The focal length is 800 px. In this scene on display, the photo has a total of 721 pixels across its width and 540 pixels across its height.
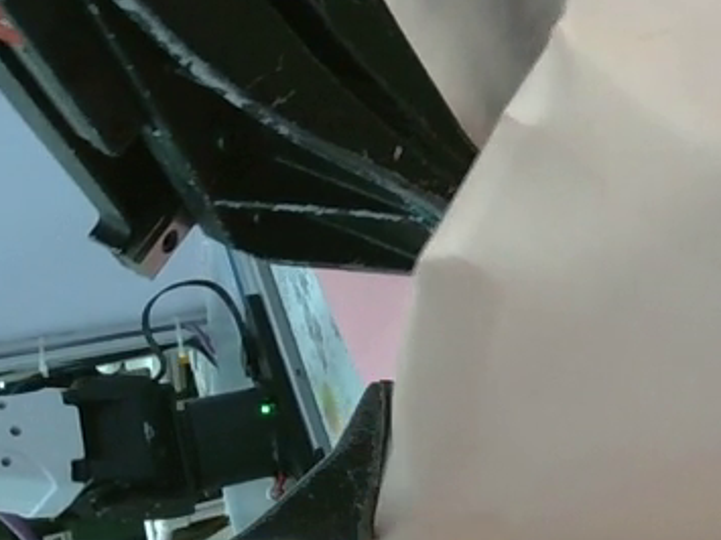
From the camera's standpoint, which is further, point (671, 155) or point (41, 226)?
point (41, 226)

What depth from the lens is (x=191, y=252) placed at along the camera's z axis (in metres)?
0.840

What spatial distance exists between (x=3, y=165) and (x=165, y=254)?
57.1 cm

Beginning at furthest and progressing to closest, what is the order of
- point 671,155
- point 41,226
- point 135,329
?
point 135,329
point 41,226
point 671,155

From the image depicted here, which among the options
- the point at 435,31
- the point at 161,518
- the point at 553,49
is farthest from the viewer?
the point at 161,518

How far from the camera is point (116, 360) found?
34.14 inches

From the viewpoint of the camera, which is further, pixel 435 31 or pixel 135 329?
pixel 135 329

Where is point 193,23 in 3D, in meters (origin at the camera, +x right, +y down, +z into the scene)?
(-0.027, -0.040, 0.134)

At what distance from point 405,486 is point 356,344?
280mm

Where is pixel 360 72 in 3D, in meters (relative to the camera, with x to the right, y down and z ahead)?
(0.000, -0.038, 0.157)

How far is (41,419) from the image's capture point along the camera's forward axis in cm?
46.6

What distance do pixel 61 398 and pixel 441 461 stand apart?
1.399 ft

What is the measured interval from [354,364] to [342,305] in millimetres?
29

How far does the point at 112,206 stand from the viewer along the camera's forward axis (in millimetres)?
183

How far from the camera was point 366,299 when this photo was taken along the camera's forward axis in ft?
1.134

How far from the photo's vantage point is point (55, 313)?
33.17 inches

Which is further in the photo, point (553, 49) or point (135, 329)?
point (135, 329)

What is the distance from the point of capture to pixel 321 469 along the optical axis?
0.329 feet

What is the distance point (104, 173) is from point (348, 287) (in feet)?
0.653

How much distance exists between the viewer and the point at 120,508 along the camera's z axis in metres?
0.477

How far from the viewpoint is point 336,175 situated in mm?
175

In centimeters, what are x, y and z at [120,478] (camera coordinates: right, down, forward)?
(-14.1, 12.3, 47.3)

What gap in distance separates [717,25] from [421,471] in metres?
0.091
